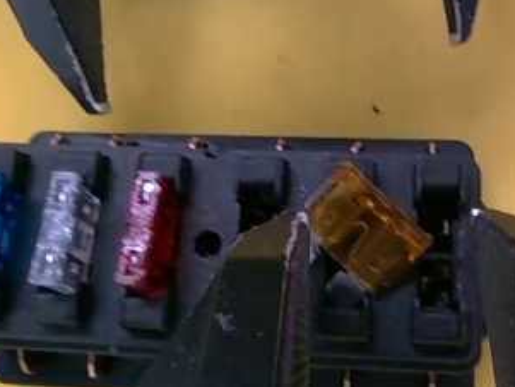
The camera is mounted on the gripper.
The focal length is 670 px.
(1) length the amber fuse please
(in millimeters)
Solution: ~20 millimetres
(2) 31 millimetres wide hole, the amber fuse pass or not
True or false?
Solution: true
